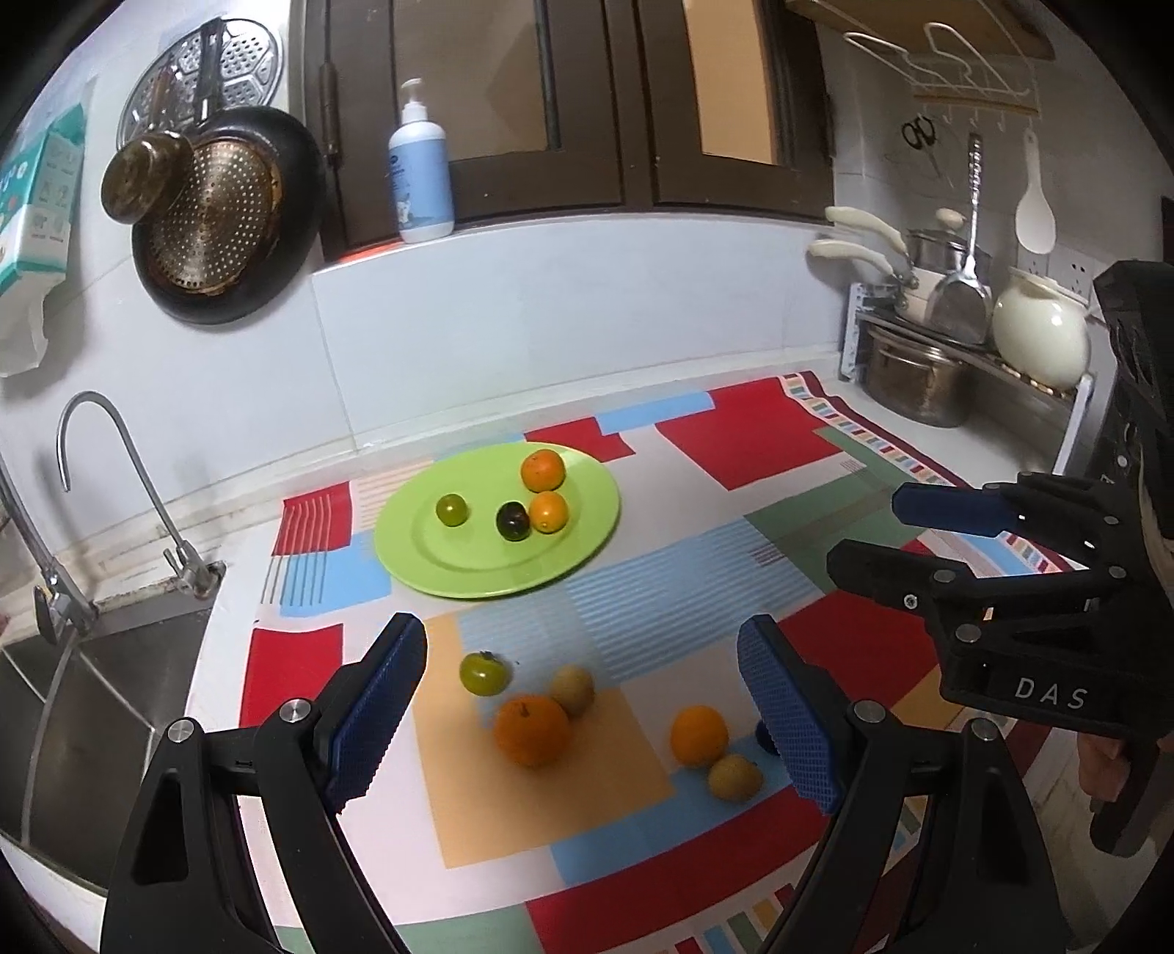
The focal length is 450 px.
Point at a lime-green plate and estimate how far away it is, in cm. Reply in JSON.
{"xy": [441, 566], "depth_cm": 34.4}
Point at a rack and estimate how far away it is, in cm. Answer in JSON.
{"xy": [947, 346], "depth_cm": 41.9}
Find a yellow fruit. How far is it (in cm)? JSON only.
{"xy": [734, 776], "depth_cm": 17.7}
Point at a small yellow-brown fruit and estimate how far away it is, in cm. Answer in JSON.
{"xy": [571, 687], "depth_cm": 23.2}
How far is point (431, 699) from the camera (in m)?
0.252
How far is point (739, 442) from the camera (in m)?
0.481
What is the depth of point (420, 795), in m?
0.197
